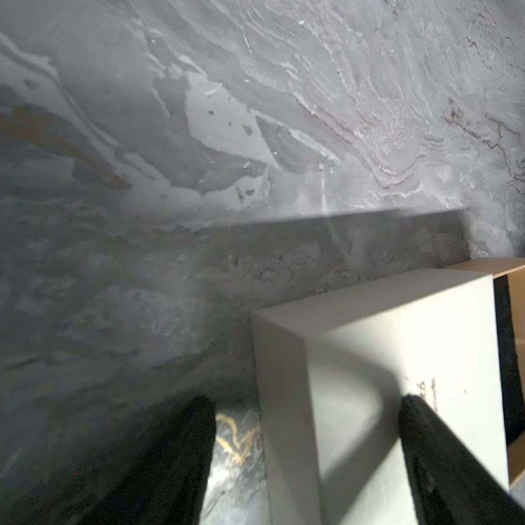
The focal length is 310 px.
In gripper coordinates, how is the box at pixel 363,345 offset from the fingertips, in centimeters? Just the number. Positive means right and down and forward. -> +1.6, -2.6, +0.1
